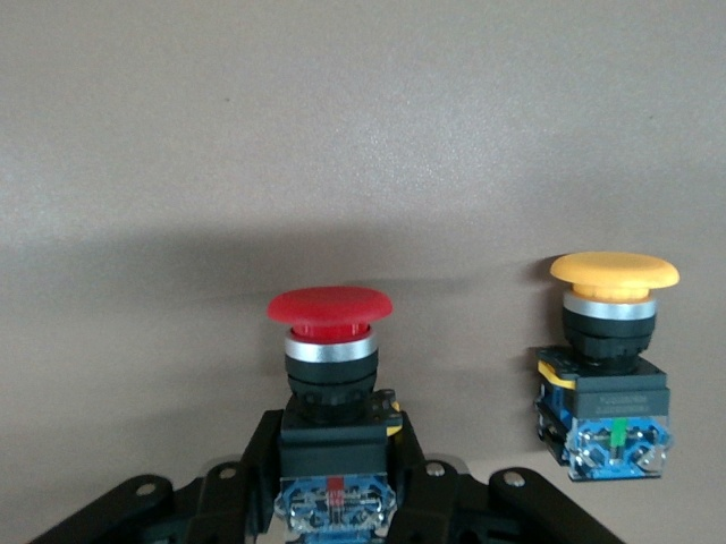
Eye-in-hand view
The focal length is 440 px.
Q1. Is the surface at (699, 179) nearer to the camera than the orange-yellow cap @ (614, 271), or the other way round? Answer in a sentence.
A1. The orange-yellow cap @ (614, 271) is in front.

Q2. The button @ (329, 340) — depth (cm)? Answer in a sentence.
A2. Its depth is about 12.8 centimetres.

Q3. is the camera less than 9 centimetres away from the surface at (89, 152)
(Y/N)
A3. N.

